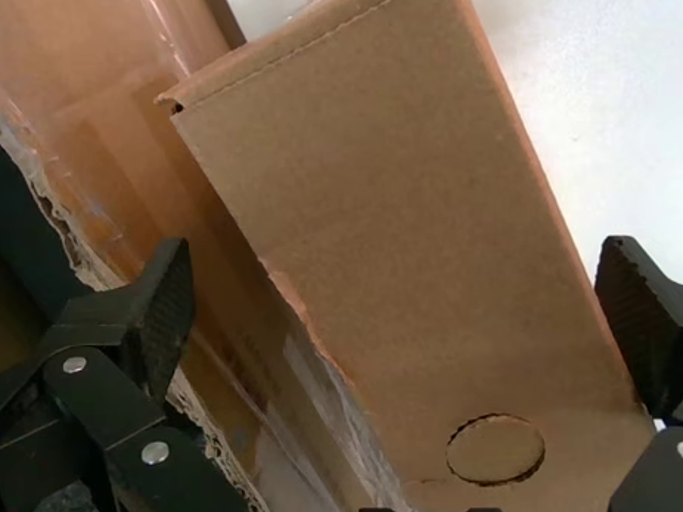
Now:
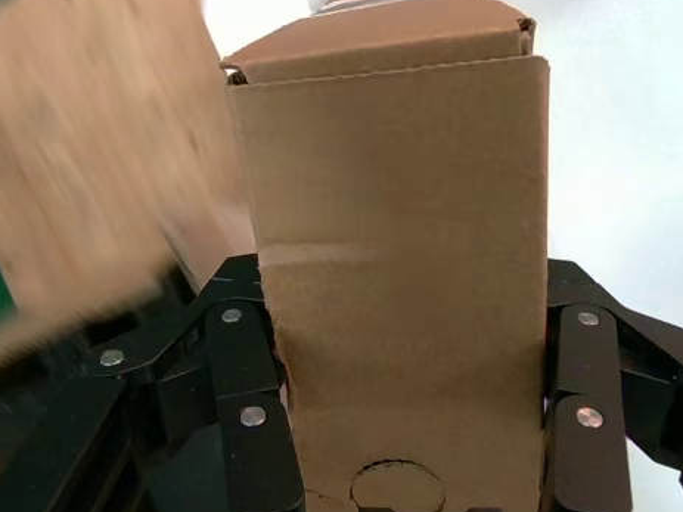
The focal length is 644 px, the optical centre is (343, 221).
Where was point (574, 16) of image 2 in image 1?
out of view
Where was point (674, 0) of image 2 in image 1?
out of view
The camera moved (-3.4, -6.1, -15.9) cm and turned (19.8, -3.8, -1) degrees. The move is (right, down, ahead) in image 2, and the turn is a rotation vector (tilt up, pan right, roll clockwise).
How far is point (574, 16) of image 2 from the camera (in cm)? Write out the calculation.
Same point in image 1: out of view, so can't triangulate
Estimated depth ~ 52.1 cm
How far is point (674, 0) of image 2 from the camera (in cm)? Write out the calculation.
Same point in image 1: out of view, so can't triangulate
Estimated depth ~ 51.0 cm
